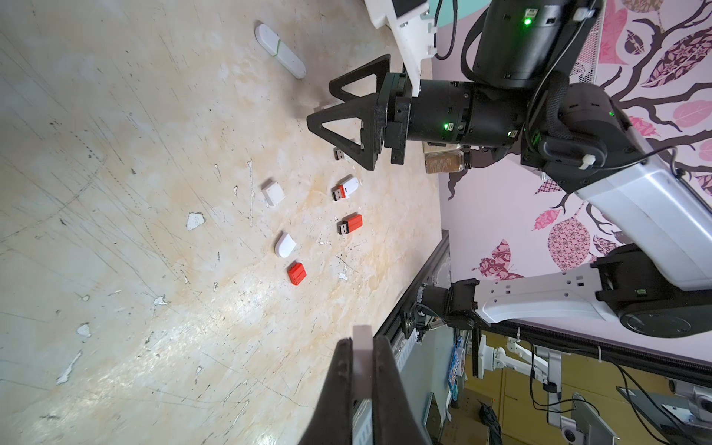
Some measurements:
what is the distance from camera to the red-and-white drive at pixel (346, 188) minus the distance to the surface at (493, 71)
128mm
What's the depth to the surface at (428, 183)?
671mm
Please compare the surface at (92, 240) and the surface at (437, 242) and say which is nearer to the camera.
the surface at (92, 240)
